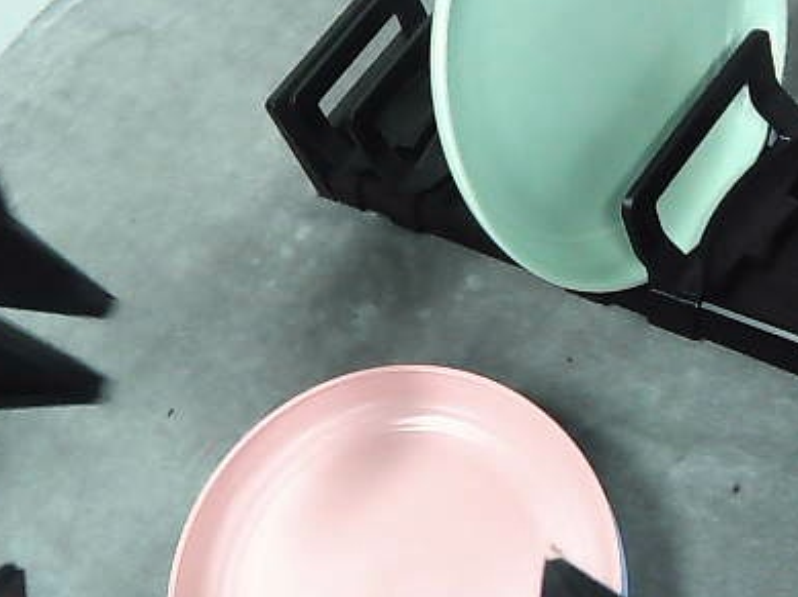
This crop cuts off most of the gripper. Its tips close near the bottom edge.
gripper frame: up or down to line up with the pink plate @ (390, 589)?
down
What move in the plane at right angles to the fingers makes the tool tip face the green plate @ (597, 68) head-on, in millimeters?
136 right, then 48 up
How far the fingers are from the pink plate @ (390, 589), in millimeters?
301
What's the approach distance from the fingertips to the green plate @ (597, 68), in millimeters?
319
